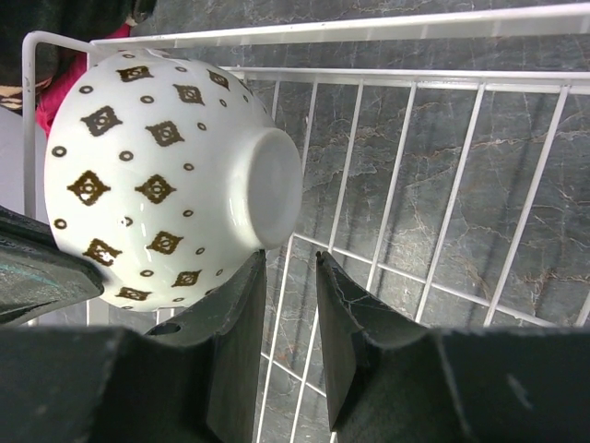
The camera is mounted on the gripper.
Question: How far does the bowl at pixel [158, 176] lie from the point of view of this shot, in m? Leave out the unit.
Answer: 0.114

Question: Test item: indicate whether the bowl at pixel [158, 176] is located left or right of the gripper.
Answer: left

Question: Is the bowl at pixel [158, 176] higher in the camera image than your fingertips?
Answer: yes

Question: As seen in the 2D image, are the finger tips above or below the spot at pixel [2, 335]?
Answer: above

